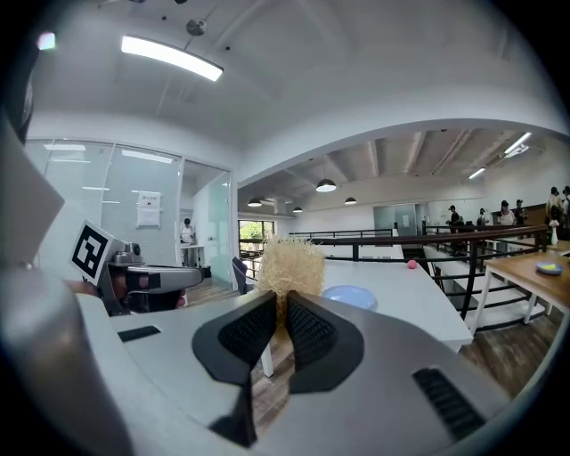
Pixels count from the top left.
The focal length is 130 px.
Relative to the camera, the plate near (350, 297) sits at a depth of 587mm.
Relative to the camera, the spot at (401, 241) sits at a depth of 1075mm.
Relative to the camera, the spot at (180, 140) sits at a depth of 1734mm.
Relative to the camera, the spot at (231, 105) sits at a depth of 2168mm.
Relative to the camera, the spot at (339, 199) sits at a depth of 6791mm.
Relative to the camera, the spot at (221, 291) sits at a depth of 2406mm.
